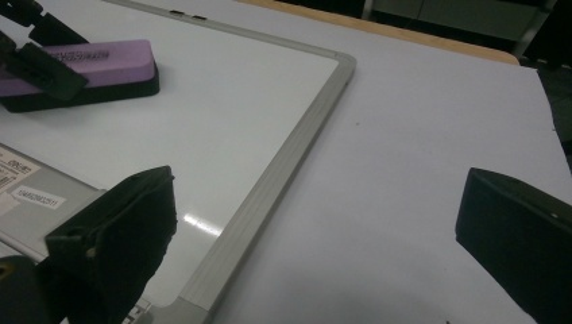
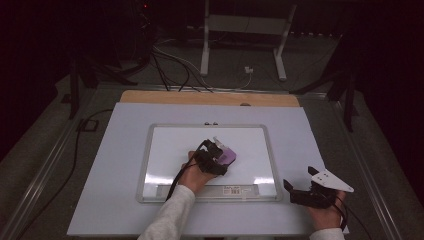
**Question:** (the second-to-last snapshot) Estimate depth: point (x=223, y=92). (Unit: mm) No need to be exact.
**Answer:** about 257 millimetres

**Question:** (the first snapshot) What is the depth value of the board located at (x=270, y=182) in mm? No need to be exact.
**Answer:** about 188 millimetres

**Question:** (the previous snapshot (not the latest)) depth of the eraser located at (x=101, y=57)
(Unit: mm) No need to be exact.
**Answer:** about 231 millimetres

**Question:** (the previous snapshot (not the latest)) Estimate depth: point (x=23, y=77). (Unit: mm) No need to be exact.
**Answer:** about 196 millimetres

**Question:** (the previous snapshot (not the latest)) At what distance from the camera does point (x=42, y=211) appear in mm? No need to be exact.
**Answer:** about 155 millimetres

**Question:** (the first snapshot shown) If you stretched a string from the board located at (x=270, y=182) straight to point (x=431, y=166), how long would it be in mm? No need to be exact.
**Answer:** about 120 millimetres

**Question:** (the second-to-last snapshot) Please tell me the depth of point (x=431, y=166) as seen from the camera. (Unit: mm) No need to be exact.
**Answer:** about 215 millimetres

